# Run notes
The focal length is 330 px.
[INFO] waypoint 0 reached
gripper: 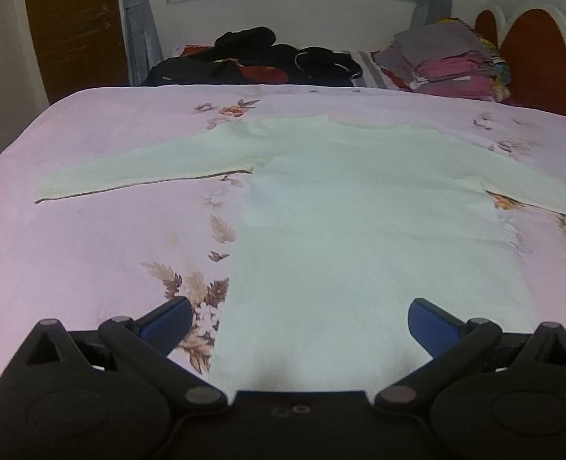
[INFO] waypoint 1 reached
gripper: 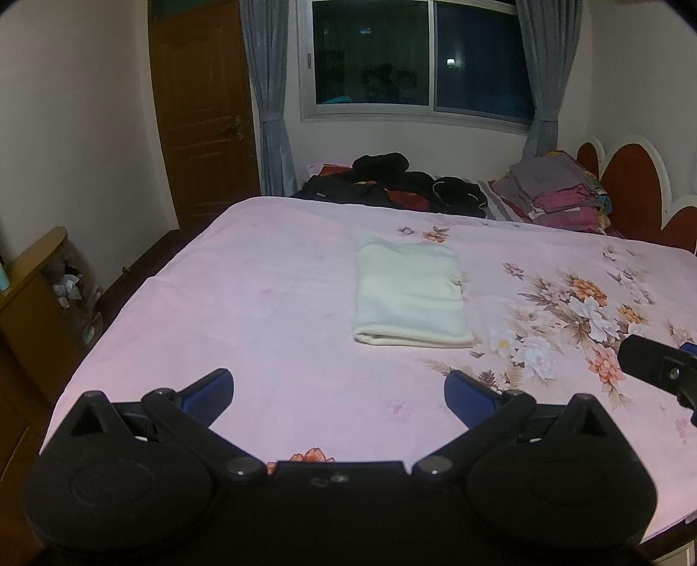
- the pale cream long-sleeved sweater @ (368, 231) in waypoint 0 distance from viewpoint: 41.2 centimeters
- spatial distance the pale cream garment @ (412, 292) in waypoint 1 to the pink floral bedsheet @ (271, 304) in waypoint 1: 23.4 centimeters
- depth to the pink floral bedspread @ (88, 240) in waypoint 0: 40.4 centimeters
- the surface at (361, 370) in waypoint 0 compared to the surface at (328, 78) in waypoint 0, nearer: the surface at (361, 370) in waypoint 0
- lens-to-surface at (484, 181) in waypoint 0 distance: 49.1 centimeters
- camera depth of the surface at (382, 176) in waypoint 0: 49.2 centimeters
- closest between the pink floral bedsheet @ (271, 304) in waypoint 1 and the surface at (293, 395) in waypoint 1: the surface at (293, 395) in waypoint 1
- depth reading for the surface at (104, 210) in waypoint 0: 44.6 centimeters
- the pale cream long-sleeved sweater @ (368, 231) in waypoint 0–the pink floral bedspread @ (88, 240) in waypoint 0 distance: 38.1 centimeters
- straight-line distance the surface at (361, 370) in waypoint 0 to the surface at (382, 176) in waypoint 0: 31.0 centimeters
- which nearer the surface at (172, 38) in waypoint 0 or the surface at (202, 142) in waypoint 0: the surface at (202, 142) in waypoint 0
